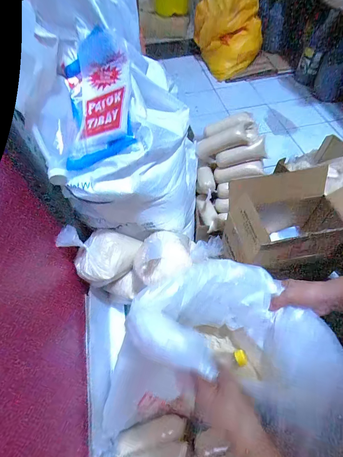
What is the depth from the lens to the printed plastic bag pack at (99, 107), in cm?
44.6
